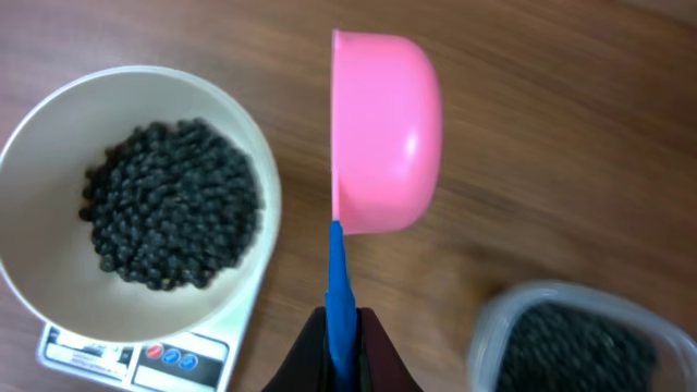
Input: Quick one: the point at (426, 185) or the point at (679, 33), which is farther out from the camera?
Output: The point at (679, 33).
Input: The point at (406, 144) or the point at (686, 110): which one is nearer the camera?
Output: The point at (406, 144).
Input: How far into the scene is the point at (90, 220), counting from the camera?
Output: 25.8 centimetres.
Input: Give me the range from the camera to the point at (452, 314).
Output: 31.6 centimetres.
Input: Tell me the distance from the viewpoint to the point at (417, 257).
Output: 31.9 centimetres.
